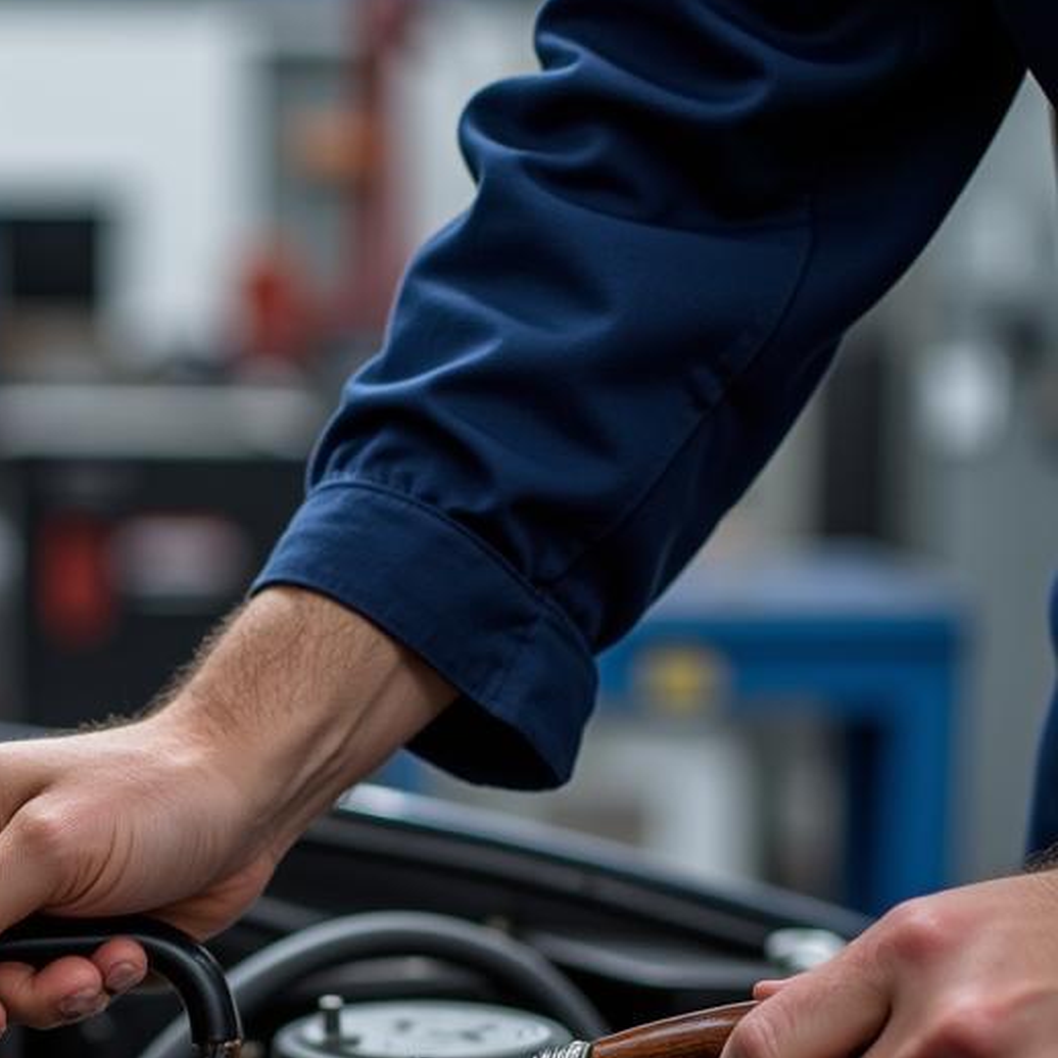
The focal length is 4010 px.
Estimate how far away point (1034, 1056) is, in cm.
109.1
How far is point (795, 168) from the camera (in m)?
1.427
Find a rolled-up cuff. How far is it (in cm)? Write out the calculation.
Pixel: (450, 628)
Endpoints: (315, 489), (574, 756)
Size in the image = sqrt((574 - 315)^2 + (756 - 489)^2) = 372 px
Actual size ≈ 12.9 cm
Distance = focal length * actual size / size in the image = 4010 * 12.9 / 372 = 139.1 cm
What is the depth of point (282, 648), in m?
1.367
